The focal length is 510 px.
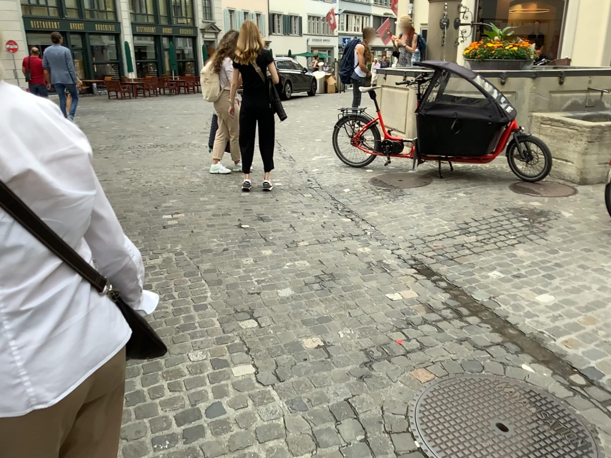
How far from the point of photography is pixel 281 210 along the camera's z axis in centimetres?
485

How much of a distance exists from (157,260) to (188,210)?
123 centimetres

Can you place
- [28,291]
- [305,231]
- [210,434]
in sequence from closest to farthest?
[28,291], [210,434], [305,231]

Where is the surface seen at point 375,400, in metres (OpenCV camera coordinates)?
(0.32, 0.74, 2.19)

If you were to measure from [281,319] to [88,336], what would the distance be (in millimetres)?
1956

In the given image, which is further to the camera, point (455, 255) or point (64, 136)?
point (455, 255)

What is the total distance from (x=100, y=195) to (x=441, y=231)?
3.57 m

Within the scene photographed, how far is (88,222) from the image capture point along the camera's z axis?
3.06 ft

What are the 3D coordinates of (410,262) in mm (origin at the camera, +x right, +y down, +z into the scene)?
(789, 238, 3635)

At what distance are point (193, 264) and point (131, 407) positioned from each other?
1.54 metres

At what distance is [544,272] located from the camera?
340 centimetres

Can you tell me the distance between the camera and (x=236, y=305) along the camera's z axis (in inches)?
119

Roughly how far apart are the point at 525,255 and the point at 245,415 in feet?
8.16

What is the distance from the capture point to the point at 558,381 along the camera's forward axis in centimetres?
232

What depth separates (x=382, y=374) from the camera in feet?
7.78

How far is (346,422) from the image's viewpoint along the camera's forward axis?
2.06 metres

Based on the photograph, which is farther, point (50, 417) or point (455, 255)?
point (455, 255)

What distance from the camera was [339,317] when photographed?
114 inches

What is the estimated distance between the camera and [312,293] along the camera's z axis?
10.4 feet

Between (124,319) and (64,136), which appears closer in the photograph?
(64,136)

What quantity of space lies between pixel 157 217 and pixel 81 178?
3.84 meters

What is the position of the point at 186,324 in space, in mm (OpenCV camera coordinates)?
(-632, 527, 2807)

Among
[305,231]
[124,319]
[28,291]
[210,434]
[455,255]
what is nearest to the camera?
[28,291]
